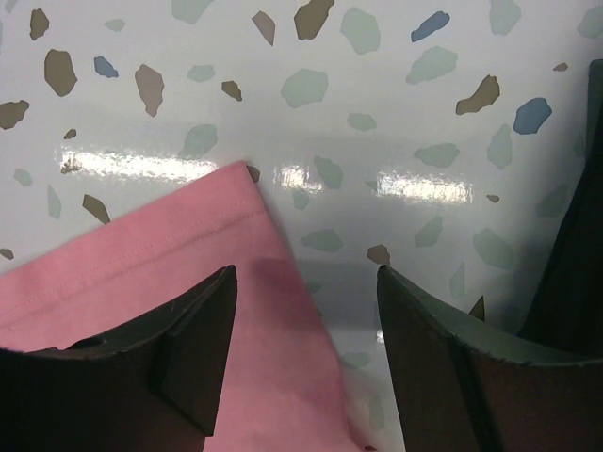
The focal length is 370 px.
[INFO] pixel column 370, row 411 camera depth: 17.1 centimetres
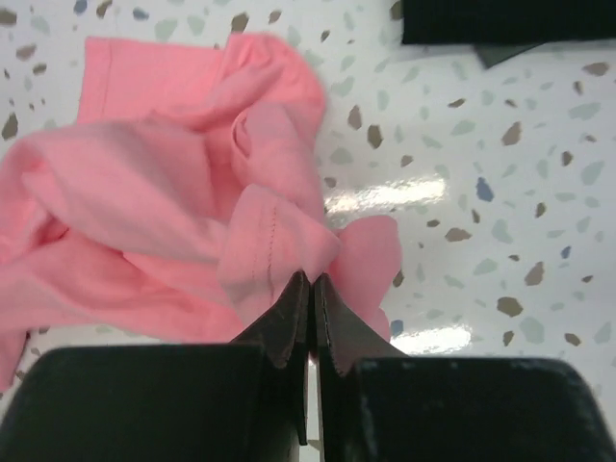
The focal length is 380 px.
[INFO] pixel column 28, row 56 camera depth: 34.3 centimetres
